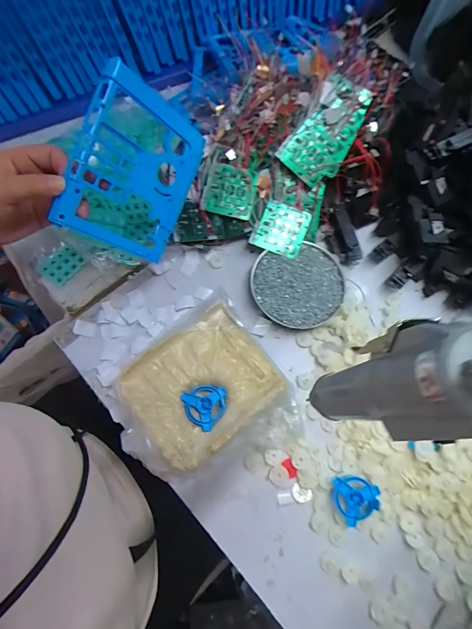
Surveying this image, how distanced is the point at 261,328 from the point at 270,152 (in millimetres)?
256

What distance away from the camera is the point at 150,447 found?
1.289 feet

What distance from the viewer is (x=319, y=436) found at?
0.44m

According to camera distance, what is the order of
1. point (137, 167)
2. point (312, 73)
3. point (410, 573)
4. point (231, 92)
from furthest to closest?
point (231, 92)
point (312, 73)
point (410, 573)
point (137, 167)

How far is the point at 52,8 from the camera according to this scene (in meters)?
0.43

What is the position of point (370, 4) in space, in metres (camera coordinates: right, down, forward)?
(0.263, -0.607, 0.649)

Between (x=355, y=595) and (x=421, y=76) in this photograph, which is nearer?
(x=355, y=595)

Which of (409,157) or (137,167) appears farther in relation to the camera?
(409,157)

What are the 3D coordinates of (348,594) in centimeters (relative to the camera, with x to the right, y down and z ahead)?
(12.8, 32.0, 38.0)

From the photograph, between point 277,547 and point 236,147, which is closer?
point 277,547

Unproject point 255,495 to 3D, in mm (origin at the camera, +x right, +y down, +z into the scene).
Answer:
(24, 225, 413)

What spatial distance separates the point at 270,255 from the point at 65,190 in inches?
11.10

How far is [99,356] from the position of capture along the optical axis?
460 mm

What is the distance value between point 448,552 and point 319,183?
0.51 meters

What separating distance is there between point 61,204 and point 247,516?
1.337ft

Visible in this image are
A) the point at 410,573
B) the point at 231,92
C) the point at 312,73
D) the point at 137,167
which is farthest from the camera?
the point at 231,92

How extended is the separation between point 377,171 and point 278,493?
0.48 meters

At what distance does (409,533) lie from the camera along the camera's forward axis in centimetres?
40.0

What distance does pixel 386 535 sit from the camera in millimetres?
399

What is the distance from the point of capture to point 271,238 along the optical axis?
49.6 centimetres

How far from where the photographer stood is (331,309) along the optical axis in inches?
18.50

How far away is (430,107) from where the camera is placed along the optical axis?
20.57 inches

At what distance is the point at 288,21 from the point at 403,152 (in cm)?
31.8
